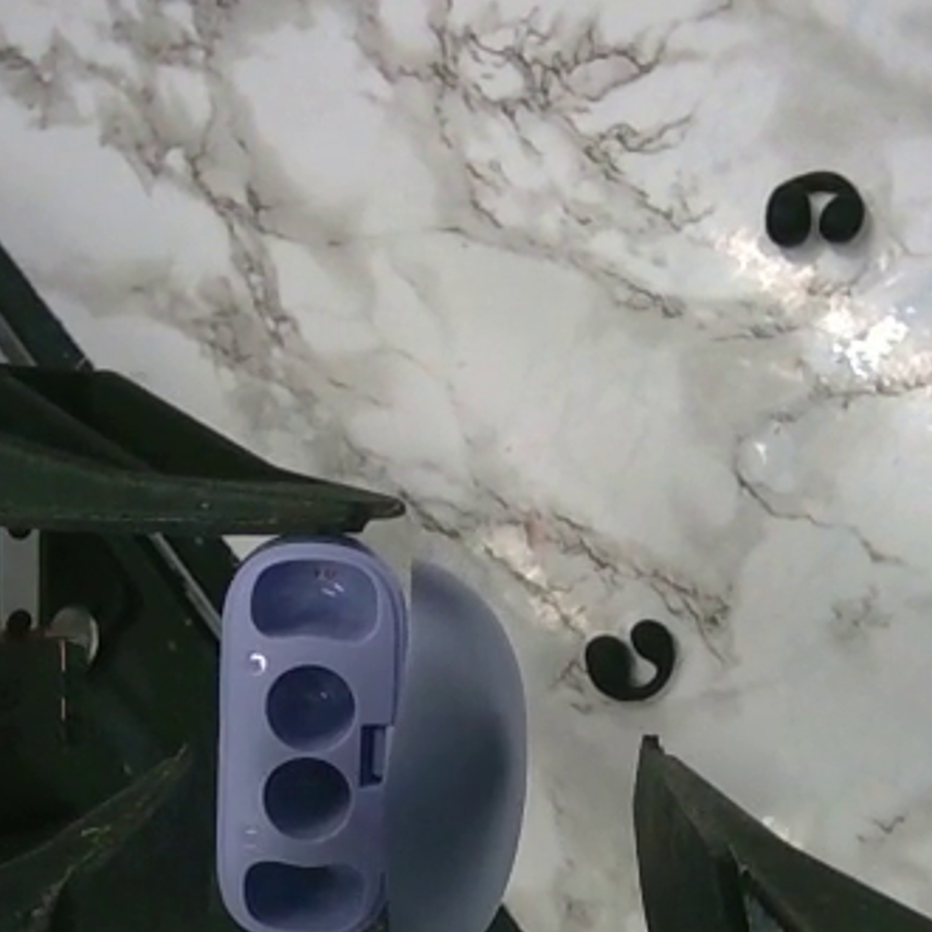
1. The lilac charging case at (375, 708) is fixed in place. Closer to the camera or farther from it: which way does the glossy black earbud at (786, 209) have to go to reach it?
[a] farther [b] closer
[b] closer
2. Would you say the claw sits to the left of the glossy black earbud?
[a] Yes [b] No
[a] Yes
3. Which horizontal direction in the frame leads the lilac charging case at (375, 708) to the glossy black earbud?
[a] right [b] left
[a] right
